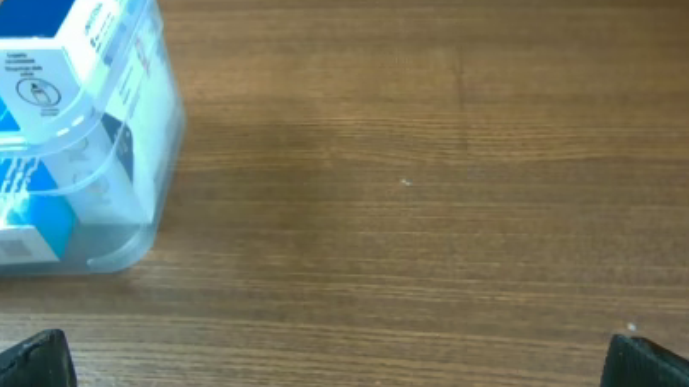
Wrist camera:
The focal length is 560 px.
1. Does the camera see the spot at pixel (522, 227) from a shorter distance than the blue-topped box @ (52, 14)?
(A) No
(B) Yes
(A) No
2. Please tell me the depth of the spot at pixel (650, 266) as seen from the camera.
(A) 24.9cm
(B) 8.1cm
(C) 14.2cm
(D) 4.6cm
(A) 24.9cm
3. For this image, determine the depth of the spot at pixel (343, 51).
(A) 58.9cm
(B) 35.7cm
(B) 35.7cm
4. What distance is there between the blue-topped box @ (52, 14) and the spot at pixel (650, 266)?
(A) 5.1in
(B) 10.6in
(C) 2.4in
(B) 10.6in
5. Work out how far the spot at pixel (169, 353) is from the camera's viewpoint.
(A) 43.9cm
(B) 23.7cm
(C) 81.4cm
(B) 23.7cm
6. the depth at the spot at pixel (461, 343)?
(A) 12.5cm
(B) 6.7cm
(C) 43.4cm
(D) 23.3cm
(D) 23.3cm
